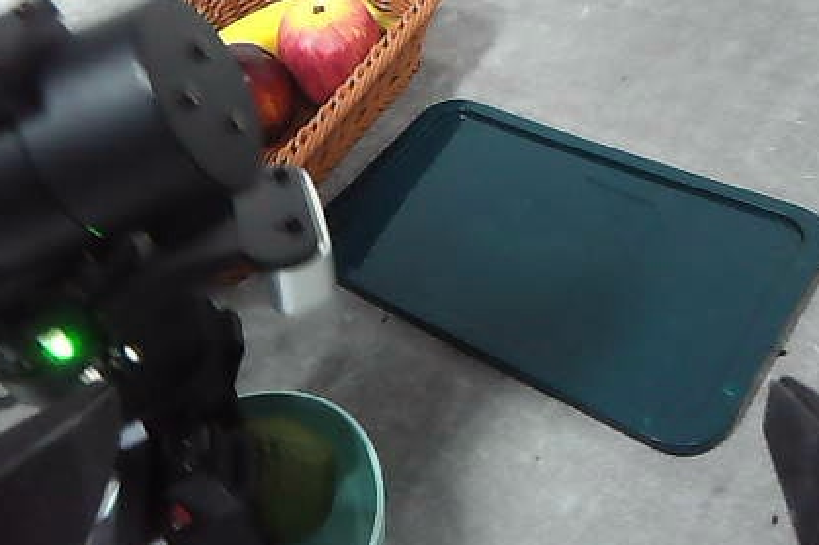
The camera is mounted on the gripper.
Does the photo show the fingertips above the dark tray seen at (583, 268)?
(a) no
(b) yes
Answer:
a
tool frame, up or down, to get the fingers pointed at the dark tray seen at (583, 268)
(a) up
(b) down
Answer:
b
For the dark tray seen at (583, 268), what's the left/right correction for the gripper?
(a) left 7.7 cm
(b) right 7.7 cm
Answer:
b
